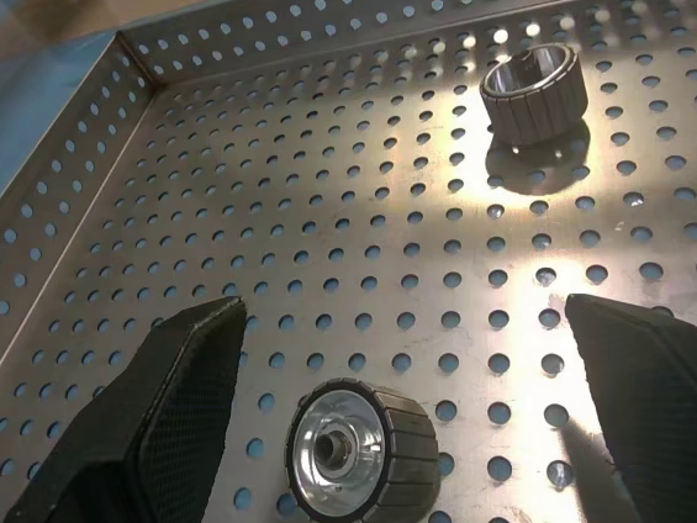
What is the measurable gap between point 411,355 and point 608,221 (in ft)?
0.256

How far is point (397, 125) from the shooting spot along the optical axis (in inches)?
8.64

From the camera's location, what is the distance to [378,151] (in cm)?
21.3

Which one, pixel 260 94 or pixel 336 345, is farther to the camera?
pixel 260 94

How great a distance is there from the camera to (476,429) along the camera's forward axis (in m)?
0.131

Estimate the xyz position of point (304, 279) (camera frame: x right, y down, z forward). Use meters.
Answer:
(-0.017, 0.007, 0.183)

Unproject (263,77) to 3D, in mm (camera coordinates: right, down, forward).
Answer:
(-50, -108, 284)

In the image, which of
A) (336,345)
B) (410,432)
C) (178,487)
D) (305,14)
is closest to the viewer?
(178,487)

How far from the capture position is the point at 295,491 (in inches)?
4.65

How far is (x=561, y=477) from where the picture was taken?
4.60 inches

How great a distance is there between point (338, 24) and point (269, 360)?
0.193 metres

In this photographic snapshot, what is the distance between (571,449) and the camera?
120 millimetres

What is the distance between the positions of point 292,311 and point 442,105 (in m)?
0.116

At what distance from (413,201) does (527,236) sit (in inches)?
1.81

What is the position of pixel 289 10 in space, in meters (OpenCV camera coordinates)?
(-0.032, -0.137, 0.264)

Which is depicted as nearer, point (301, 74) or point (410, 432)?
point (410, 432)

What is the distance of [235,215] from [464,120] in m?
0.109

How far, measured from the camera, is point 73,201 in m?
0.254

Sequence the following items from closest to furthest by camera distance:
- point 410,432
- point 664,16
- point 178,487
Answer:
point 178,487
point 410,432
point 664,16

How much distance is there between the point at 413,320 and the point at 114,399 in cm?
10.7

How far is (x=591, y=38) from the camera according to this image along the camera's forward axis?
20.8 centimetres

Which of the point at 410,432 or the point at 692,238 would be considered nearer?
the point at 410,432

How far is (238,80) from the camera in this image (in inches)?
11.44
